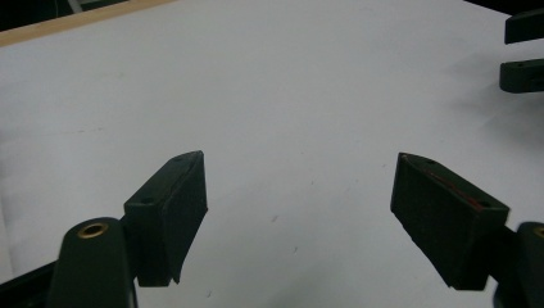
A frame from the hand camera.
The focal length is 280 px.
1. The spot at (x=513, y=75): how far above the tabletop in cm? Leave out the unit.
4.0
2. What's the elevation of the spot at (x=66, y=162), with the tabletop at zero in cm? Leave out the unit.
0.0
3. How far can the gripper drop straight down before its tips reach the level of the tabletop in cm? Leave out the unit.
6.4
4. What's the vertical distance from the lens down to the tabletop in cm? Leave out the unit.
15.7
